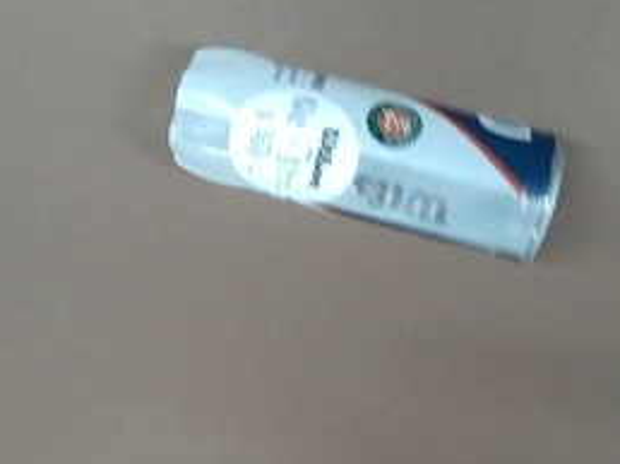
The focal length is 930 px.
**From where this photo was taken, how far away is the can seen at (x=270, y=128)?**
The depth of the can seen at (x=270, y=128) is 470 mm.

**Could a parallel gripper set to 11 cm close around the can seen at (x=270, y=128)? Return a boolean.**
True

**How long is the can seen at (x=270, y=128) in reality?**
From one end to the other, the can seen at (x=270, y=128) is roughly 199 mm.

